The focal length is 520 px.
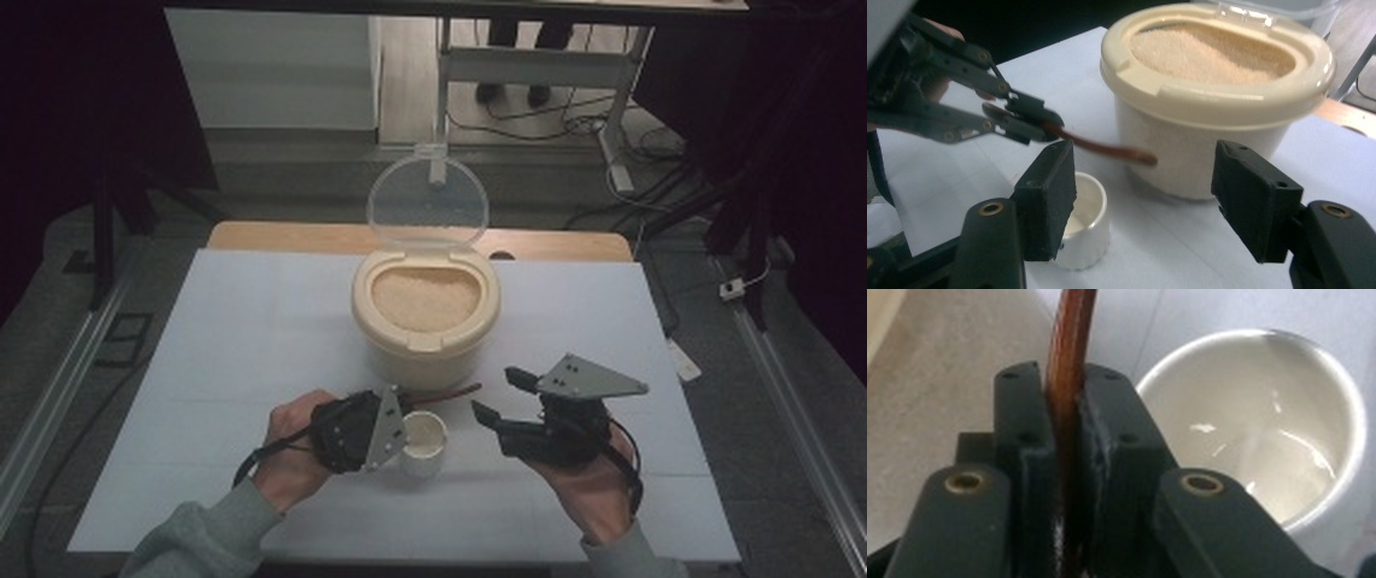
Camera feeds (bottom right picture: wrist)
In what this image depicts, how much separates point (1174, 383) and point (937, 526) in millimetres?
110

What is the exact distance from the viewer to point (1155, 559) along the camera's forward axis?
8.4cm

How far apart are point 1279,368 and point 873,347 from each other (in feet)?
0.367

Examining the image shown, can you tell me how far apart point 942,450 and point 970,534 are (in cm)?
11.5

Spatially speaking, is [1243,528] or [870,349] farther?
[870,349]

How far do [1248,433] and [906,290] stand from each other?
127 mm

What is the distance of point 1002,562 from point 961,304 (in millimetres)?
125

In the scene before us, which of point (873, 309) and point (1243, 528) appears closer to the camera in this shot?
point (1243, 528)

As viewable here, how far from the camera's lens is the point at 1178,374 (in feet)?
0.536

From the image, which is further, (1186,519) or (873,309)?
(873,309)

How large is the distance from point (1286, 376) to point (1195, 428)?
36mm

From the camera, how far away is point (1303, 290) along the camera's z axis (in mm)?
232

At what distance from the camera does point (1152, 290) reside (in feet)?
0.866

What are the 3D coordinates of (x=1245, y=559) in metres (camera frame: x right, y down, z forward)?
(0.015, 0.016, 0.067)

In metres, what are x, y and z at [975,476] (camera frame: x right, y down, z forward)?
(-0.023, 0.007, 0.079)

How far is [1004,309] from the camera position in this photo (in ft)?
0.628

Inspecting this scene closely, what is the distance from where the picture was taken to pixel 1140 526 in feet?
0.290

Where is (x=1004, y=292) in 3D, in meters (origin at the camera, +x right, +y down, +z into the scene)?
(-0.045, -0.054, 0.195)

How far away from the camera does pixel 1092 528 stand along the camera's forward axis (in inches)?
3.55

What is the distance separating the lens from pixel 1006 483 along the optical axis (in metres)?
0.078

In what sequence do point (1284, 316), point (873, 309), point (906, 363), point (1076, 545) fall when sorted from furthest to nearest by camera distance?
point (1284, 316) → point (906, 363) → point (873, 309) → point (1076, 545)

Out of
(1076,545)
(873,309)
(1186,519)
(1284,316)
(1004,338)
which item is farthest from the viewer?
(1284,316)

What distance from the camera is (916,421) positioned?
158mm
